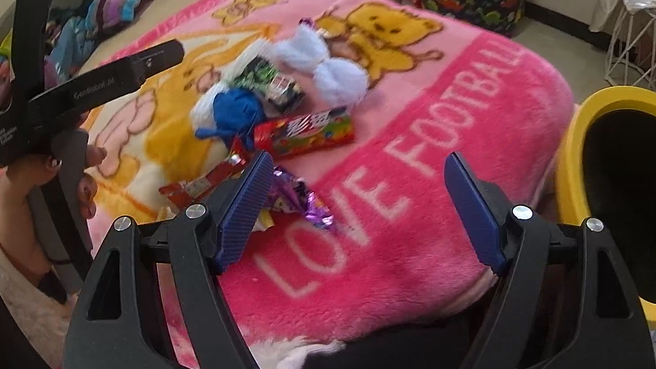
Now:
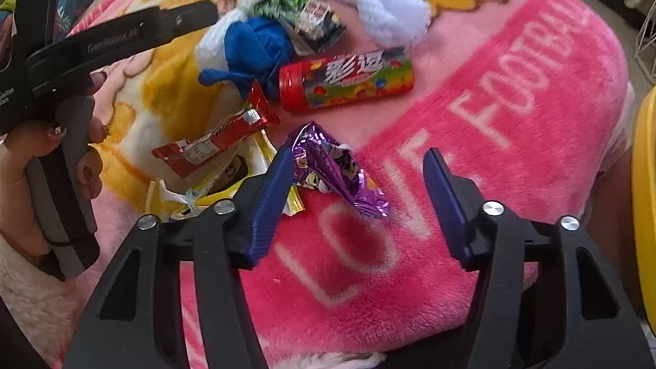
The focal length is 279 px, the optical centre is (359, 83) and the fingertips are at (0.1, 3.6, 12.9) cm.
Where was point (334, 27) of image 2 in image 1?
[296, 94]
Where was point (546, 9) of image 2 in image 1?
[477, 58]
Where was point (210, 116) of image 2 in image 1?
[204, 162]
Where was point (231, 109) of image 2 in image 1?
[220, 157]
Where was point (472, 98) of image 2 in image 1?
[404, 140]
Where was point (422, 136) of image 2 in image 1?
[361, 171]
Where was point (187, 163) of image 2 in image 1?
[187, 196]
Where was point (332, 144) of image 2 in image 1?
[292, 178]
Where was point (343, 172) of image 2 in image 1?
[300, 198]
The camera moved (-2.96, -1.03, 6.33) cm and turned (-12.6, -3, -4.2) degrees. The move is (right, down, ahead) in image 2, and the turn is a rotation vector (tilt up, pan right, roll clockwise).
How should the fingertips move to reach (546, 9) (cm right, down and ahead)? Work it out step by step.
Same point in image 1: (477, 58)
Lens distortion: too large to triangulate
Estimated depth ≈ 23.7 cm
Right of the camera ≈ 19.7 cm
Down from the camera ≈ -7.8 cm
Offset = (right, down, depth) − fingertips = (19.7, -7.8, 23.7) − (0.1, 3.6, 12.9) = (19.6, -11.4, 10.8) cm
Between the fingers? no
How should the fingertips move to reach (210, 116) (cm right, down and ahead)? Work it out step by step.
Same point in image 1: (204, 162)
Lens distortion: too large to triangulate
Estimated depth ≈ 19.1 cm
Right of the camera ≈ -11.4 cm
Down from the camera ≈ 2.5 cm
Offset = (right, down, depth) − fingertips = (-11.4, 2.5, 19.1) − (0.1, 3.6, 12.9) = (-11.5, -1.1, 6.2) cm
Between the fingers? no
